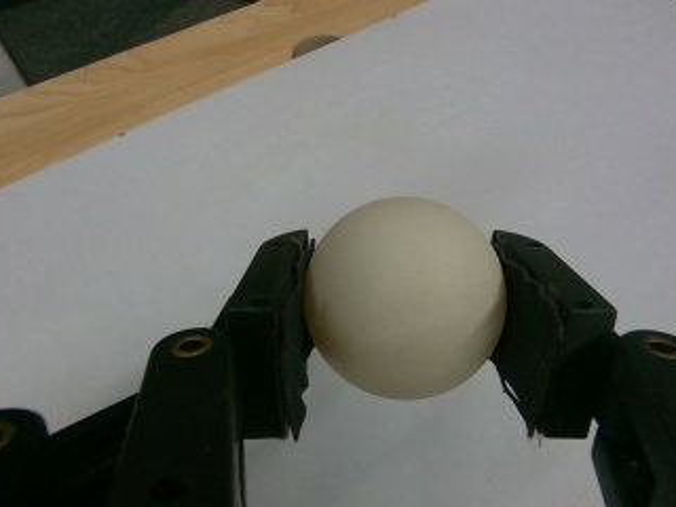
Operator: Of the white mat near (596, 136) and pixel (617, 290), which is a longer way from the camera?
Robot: The white mat near (596, 136)
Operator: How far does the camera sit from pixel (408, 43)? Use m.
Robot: ~0.302 metres
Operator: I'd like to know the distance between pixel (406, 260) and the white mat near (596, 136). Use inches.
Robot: ~9.8 inches
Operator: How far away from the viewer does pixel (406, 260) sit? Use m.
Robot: ~0.069 metres
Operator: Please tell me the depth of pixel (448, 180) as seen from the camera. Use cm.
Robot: ~23.9 centimetres
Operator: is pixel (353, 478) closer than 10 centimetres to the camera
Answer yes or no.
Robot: No
